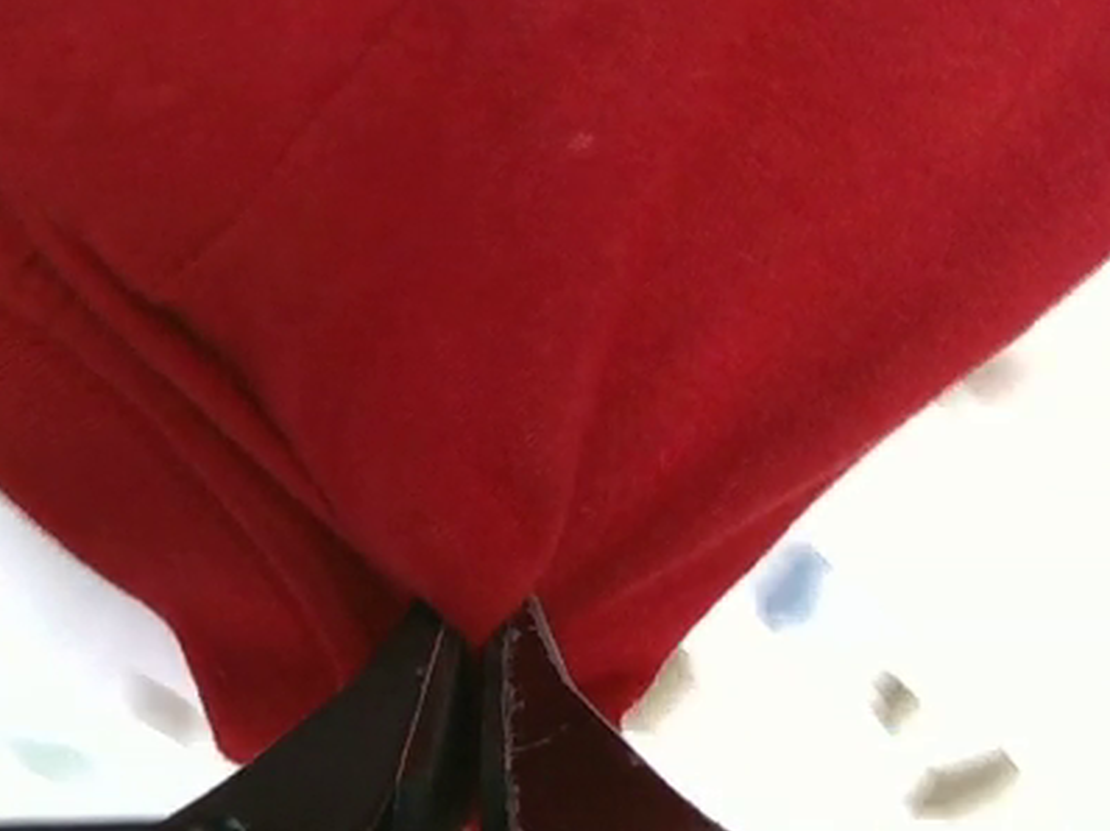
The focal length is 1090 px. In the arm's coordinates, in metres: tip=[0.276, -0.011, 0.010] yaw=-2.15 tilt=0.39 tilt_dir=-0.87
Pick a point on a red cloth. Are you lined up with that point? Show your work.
Red cloth: at (439, 174)
Going straight down, the gripper lands at: (477, 593)
Error right in the picture ≈ -0.003 m
Error up in the picture ≈ 0.058 m
Picture right, in the arm's axes = (cos(yaw), sin(yaw)) = (cos(-2.15), sin(-2.15)) = (-0.547, -0.837)
Picture up, in the arm's axes = (-sin(yaw), cos(yaw)) = (0.837, -0.547)
Move = error right × picture right + error up × picture up = -0.003 × (-0.547, -0.837) + 0.058 × (0.837, -0.547) = (0.050, -0.029) m
New position = tip + move = (0.276, -0.011) + (0.050, -0.029) = (0.326, -0.040) m
Distance to move = √(0.050² + (-0.029)²) = 0.058 m
Lined up (within 0.02 m)? 0.058 ≥ 0.02, so no
